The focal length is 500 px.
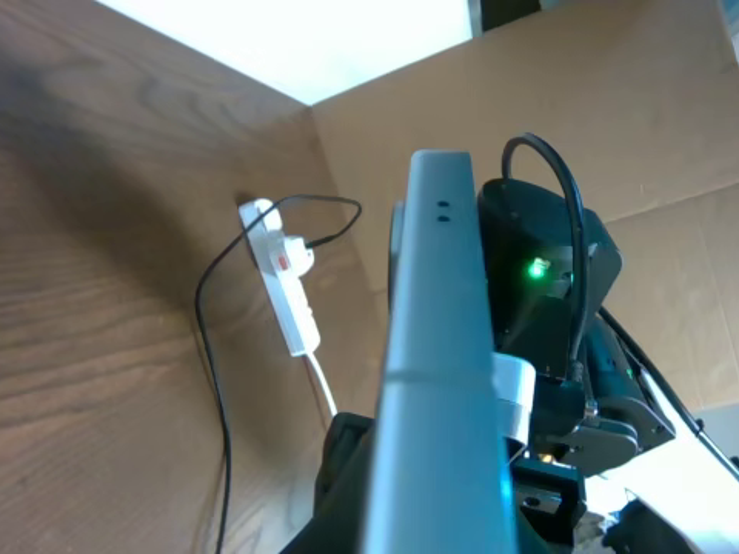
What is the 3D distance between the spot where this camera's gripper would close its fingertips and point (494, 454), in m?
0.036

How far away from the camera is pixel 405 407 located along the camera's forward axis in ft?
0.219

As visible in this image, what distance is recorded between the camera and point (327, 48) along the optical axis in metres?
0.797

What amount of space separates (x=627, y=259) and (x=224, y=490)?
2.650 ft

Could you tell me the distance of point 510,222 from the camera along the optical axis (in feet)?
0.687

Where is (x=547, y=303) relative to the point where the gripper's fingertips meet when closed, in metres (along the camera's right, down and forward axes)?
(0.069, -0.022, 0.116)

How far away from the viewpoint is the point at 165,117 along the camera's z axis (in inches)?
22.24

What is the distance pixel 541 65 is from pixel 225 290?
2.374 ft

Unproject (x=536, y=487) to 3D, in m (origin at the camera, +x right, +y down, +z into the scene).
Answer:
(0.063, 0.079, 0.181)

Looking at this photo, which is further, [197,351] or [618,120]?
[618,120]

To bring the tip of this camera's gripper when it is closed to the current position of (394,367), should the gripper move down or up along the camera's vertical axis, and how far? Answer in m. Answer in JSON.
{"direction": "up", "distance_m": 0.021}

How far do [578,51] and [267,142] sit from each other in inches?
23.32

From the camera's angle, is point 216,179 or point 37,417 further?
point 216,179

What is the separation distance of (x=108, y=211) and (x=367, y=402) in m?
0.553

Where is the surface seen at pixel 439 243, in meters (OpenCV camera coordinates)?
(0.014, -0.006, 0.097)

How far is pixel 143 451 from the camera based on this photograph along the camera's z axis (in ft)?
1.302

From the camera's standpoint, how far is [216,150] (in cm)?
65.1

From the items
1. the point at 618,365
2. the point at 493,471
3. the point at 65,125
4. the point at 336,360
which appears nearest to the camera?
the point at 493,471

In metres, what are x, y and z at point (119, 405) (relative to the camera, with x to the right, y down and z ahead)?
(-0.185, 0.096, 0.389)

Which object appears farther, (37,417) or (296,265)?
(296,265)

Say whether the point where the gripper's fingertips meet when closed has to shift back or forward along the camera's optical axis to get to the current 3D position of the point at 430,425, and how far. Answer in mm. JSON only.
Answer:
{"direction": "back", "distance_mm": 30}

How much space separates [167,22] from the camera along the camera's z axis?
59.1cm

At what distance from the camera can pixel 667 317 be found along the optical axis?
0.915 meters

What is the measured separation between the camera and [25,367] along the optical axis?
33.2 cm

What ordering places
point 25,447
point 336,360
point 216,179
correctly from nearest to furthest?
point 25,447 < point 216,179 < point 336,360

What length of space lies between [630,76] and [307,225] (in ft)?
2.131

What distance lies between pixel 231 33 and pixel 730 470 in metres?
0.699
